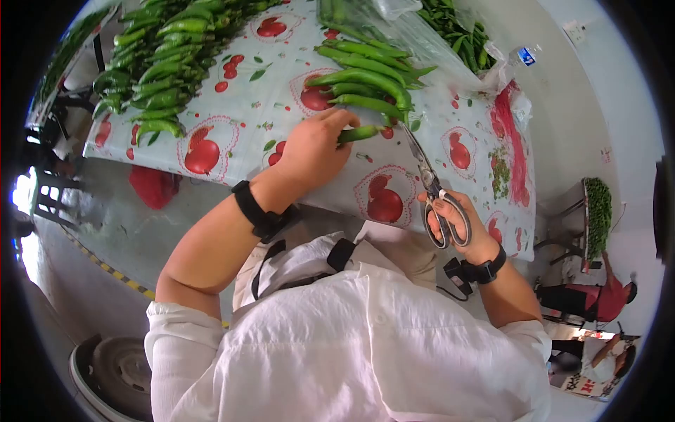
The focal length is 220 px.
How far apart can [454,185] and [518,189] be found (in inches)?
10.94

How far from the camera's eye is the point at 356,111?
0.33m

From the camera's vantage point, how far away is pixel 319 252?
373 mm

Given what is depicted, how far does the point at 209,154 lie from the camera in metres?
0.27

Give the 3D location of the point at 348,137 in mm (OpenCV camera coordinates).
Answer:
(8, -88, 248)

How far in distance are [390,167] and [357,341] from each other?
0.873 feet

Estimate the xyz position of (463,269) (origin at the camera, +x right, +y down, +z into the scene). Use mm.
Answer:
(198, 96, 303)

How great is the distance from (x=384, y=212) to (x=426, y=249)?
168 mm

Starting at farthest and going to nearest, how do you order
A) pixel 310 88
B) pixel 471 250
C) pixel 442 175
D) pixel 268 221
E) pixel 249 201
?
pixel 442 175 → pixel 310 88 → pixel 471 250 → pixel 268 221 → pixel 249 201

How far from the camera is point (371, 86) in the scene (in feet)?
1.06

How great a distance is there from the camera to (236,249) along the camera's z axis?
0.23 meters

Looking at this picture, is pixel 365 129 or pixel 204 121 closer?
pixel 365 129

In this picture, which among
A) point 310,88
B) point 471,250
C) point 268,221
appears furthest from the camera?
point 310,88

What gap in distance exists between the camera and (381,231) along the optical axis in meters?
0.45

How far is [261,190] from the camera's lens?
0.749 ft

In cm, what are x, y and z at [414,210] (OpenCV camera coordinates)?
(12.1, 0.0, 34.6)

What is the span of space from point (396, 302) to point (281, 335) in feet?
0.36

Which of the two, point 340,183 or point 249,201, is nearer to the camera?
point 249,201

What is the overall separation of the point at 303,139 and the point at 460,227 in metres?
0.24

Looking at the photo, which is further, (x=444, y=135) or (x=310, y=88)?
(x=444, y=135)

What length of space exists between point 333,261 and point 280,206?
0.12 metres

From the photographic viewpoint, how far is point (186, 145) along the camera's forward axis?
26.5 centimetres

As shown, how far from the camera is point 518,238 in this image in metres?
0.43
